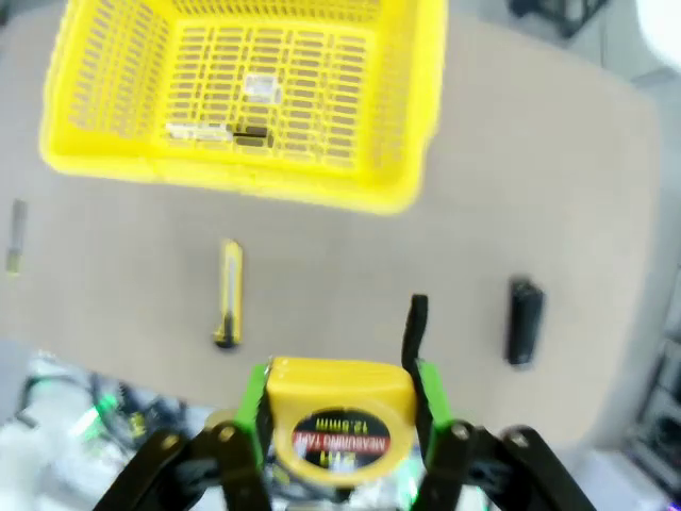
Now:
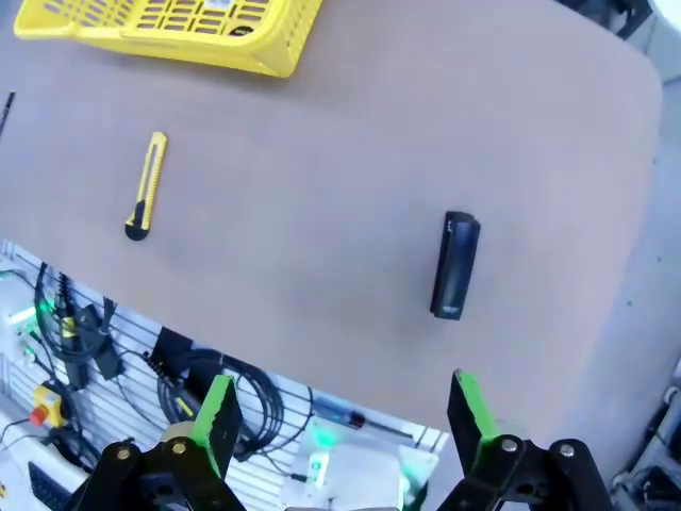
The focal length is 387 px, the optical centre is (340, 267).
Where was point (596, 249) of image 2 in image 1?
[622, 281]
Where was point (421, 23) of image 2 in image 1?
[471, 108]
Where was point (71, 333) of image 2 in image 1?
[142, 426]
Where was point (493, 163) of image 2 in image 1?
[542, 231]
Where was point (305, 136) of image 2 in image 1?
[385, 234]
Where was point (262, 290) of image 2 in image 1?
hidden
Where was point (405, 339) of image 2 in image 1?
[487, 385]
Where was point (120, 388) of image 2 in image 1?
hidden
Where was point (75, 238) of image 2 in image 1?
[152, 354]
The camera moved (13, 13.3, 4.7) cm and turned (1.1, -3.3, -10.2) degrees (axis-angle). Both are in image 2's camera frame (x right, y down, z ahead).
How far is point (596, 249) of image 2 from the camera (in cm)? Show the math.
In image 1: (622, 281)
Lens distortion: too large to triangulate
Depth by eye ≈ 41.5 cm
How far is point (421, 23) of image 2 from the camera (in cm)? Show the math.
In image 1: (471, 108)
Lens distortion: too large to triangulate
Depth by eye ≈ 39.7 cm
